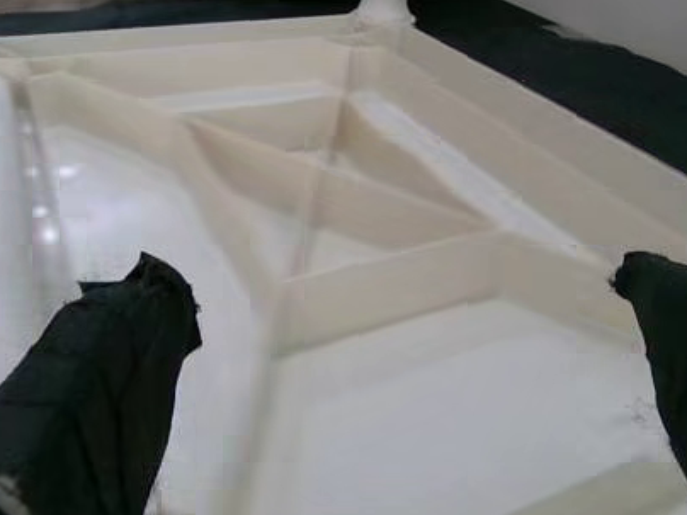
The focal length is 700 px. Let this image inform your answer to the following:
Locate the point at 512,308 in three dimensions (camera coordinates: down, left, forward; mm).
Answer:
(19, -62, 253)

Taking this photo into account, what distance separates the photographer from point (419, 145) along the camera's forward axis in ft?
1.28

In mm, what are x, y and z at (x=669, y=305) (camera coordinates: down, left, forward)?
(6, -43, 91)

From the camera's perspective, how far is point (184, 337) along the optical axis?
10.2 cm

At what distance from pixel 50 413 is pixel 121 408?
0.01m

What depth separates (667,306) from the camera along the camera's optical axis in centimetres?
9.1

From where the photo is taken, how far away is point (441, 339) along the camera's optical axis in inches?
9.46

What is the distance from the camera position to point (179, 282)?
0.328ft

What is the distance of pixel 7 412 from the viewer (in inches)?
2.56

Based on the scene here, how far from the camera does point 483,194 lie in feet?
1.10

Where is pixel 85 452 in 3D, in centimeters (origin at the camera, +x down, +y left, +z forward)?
(1.9, 2.5, 6.9)

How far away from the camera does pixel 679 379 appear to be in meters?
0.09

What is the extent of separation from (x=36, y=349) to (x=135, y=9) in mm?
666

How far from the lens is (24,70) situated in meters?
0.43
